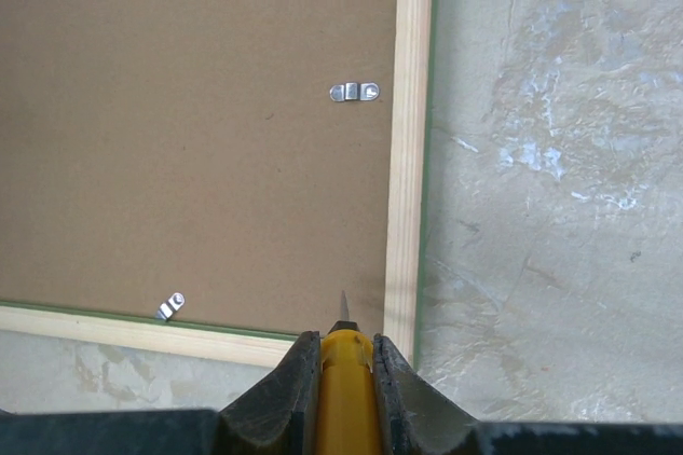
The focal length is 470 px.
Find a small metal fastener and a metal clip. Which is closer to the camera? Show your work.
Small metal fastener: at (174, 302), depth: about 25.7 cm
Metal clip: at (352, 91), depth: about 21.7 cm
Comparison: 21.7 < 25.7
Closer to the camera: metal clip
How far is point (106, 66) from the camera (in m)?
0.253
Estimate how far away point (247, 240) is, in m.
0.241
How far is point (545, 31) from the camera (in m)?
0.203
